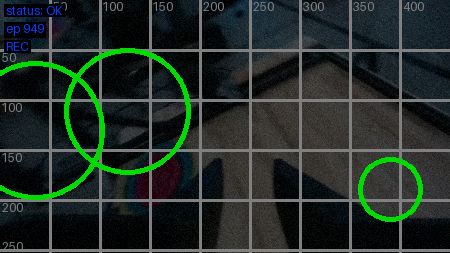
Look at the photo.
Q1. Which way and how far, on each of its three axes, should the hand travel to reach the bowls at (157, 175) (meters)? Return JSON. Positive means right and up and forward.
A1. {"right_m": -0.162, "up_m": -0.220, "forward_m": 0.340}

